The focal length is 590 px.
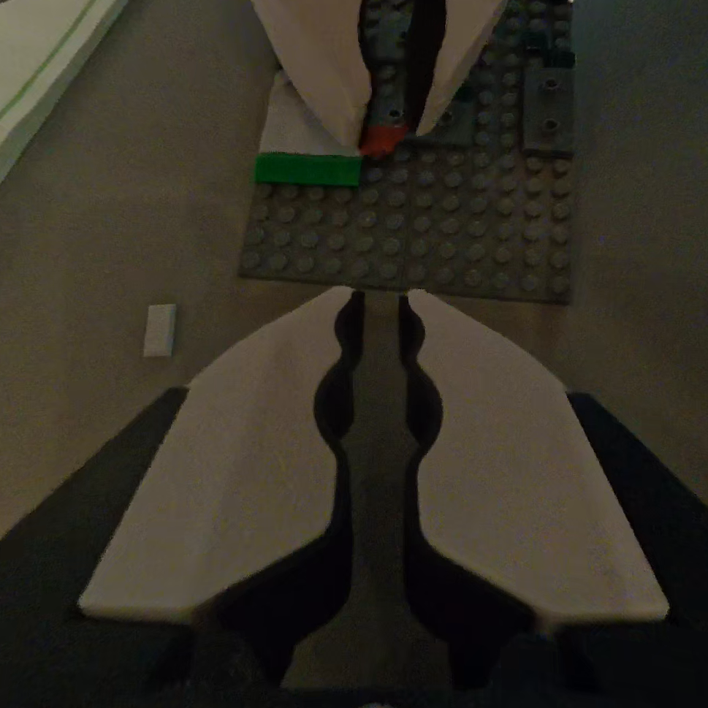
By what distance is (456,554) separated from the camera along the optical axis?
6.9 centimetres

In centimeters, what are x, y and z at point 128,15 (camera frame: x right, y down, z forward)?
(-8.1, -12.3, 21.5)

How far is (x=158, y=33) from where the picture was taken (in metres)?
0.211

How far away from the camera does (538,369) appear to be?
9.9 cm

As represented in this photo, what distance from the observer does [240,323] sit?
171 millimetres

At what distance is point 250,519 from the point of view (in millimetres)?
75

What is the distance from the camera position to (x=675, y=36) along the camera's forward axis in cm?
19.3

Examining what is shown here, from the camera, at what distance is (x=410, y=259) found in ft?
0.562

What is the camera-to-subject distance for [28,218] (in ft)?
0.619
